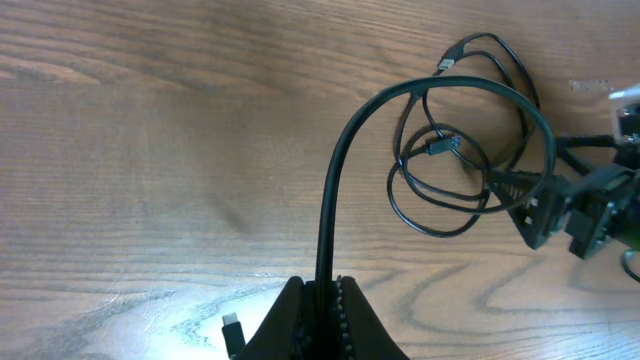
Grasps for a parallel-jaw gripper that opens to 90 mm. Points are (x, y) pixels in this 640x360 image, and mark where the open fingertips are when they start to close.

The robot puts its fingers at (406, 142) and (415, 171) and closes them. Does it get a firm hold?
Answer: No

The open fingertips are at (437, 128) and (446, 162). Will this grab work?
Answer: Yes

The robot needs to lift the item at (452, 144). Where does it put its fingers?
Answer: [[438, 129], [447, 161]]

